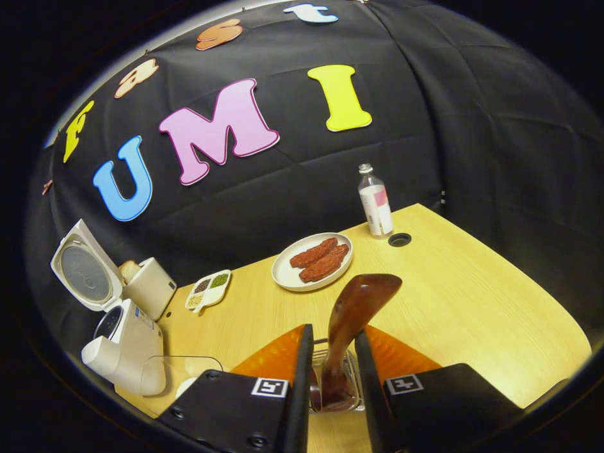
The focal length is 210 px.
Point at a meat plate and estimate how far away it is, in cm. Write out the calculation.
Pixel: (284, 273)
Endpoints: (272, 276), (353, 249)
Span in the image = √((353 - 272)² + (276 - 249)²) = 85 px
True span ≈ 19.9 cm
Distance from the camera = focal length · true span / span in the image = 210 · 19.9 / 85 = 49.2 cm
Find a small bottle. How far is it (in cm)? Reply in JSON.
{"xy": [372, 188], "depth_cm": 41.2}
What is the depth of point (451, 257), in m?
0.33
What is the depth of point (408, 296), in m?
0.30
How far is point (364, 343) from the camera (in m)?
0.11
